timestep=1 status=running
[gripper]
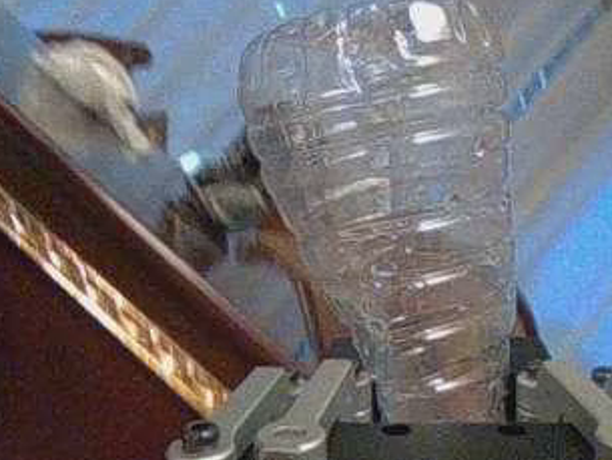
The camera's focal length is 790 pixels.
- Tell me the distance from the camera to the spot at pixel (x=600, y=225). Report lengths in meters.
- I'd say 2.50 m.
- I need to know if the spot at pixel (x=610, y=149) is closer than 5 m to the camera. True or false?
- true
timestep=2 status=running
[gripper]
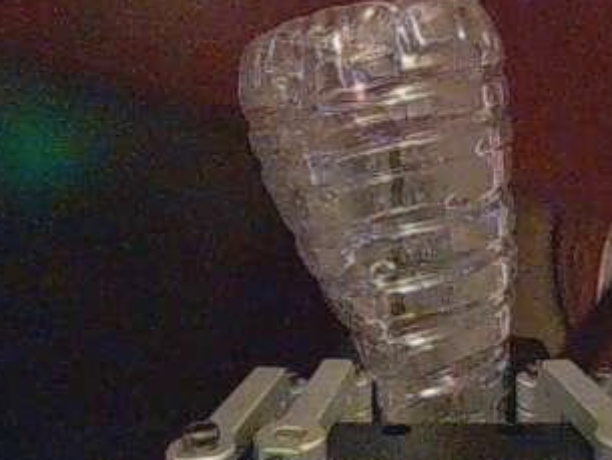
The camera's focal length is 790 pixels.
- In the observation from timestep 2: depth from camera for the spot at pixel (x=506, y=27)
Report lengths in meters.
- It's roughly 0.28 m from the lens.
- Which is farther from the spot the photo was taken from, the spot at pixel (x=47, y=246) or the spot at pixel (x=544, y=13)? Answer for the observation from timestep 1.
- Looks like the spot at pixel (x=544, y=13).
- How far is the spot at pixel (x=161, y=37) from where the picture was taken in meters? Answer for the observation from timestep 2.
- I'd estimate 0.28 m.
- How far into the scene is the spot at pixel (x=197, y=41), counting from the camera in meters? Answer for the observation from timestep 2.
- The depth is 0.28 m.
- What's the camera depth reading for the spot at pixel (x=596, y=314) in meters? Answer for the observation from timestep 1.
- I'd say 2.50 m.
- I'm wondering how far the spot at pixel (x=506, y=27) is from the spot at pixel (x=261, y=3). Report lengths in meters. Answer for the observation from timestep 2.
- Just about 0.09 m.
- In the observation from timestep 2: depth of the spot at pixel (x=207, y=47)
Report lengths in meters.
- The camera is 0.28 m from the spot at pixel (x=207, y=47).
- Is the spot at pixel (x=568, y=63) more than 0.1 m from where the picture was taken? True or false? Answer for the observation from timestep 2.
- true
